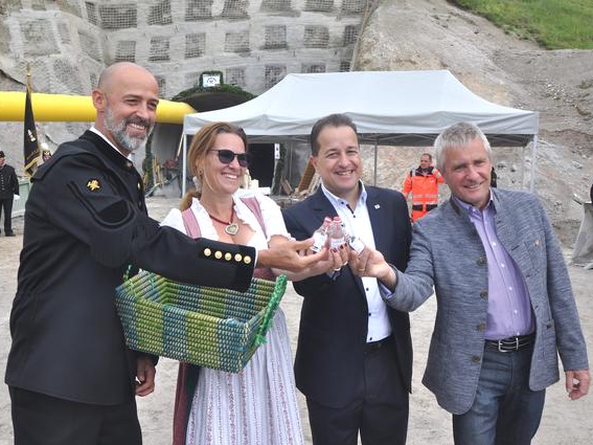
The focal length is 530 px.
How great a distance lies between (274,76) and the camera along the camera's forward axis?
22.5m

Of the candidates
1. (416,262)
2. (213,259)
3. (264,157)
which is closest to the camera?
(213,259)

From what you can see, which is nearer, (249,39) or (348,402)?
(348,402)

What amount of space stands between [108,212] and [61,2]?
2343 cm

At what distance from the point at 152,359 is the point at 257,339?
1.85 ft

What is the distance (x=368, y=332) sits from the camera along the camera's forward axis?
2.23 m

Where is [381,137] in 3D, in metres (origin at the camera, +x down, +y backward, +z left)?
(-1.87, -11.65, -1.87)

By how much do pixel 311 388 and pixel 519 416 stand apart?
0.87 meters

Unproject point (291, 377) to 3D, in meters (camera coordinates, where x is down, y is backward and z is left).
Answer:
(0.63, -2.13, 0.02)

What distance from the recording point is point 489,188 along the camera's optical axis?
2.24 m

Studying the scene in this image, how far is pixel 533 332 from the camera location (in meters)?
2.15

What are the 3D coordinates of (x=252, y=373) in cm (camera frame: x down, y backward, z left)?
(58, -205, 17)

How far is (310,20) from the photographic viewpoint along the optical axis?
22376 mm

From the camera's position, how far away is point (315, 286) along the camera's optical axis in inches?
85.0

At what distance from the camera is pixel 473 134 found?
212 cm

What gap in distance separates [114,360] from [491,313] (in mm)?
1460

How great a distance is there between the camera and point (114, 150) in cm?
193

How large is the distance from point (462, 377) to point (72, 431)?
1460 mm

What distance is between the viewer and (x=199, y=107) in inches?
872

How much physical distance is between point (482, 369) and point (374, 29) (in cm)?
1928

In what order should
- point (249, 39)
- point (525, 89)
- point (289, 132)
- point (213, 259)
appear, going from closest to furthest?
point (213, 259) → point (289, 132) → point (525, 89) → point (249, 39)

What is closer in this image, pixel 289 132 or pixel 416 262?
pixel 416 262

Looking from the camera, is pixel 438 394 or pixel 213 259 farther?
pixel 438 394
